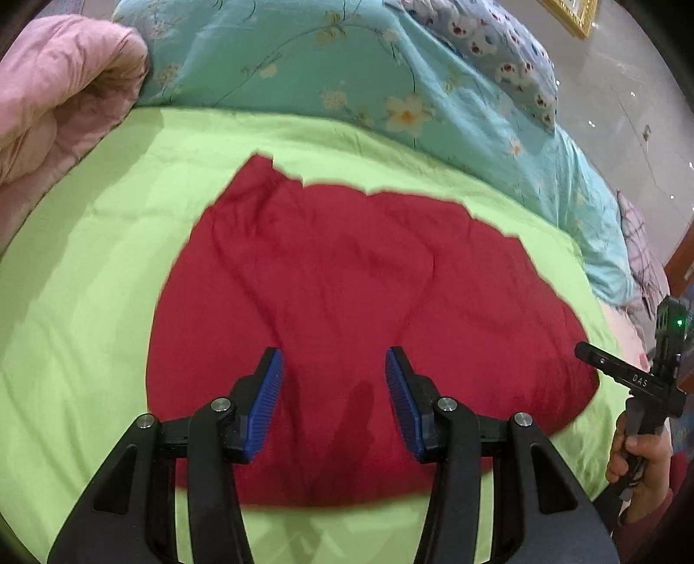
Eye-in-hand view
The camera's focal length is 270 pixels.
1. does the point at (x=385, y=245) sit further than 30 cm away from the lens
No.
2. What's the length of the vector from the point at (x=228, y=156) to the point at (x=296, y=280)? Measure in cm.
31.7 cm.
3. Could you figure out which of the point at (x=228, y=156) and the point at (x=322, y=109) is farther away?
The point at (x=322, y=109).
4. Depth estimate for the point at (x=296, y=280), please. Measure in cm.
16.8 cm.
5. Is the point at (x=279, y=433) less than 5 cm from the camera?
No.
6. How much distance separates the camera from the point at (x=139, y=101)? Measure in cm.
35.2 cm.
